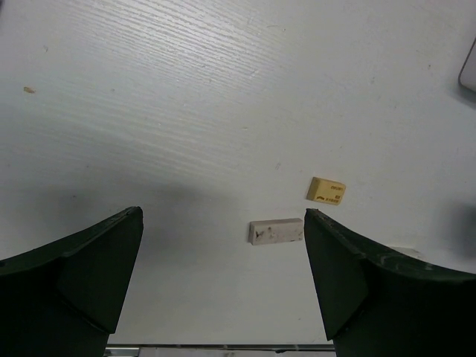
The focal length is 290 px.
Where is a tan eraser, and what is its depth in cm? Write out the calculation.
Location: (326, 190)
Edge pixels: (309, 187), (343, 196)
Size in pixels = √((343 − 309)² + (196 − 187)²) = 35 px
Actual size ≈ 3.5 cm
Depth = focal length × actual size / size in pixels = 290 × 3.5 / 35 = 29.0 cm
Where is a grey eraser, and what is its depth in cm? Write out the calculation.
Location: (277, 231)
Edge pixels: (275, 219), (276, 242)
Size in pixels = √((276 − 275)² + (242 − 219)²) = 23 px
Actual size ≈ 2.2 cm
Depth = focal length × actual size / size in pixels = 290 × 2.2 / 23 = 27.7 cm
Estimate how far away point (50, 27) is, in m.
0.188
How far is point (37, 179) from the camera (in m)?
0.211
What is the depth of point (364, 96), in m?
0.277
